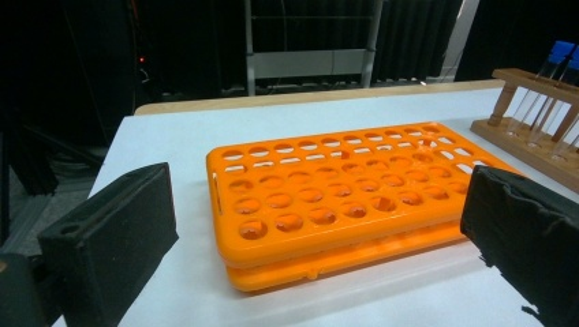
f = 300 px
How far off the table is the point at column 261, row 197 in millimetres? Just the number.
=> 47
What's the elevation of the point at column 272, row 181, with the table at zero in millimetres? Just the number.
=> 45
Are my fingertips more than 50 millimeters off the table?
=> Yes
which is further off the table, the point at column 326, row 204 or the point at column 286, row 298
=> point at column 326, row 204
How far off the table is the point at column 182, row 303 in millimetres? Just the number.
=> 0
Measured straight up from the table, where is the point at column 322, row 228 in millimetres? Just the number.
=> 48
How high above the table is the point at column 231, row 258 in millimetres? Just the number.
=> 44
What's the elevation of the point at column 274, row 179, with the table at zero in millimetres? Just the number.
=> 45
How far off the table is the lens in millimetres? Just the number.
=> 182
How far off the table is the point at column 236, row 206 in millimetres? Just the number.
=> 46
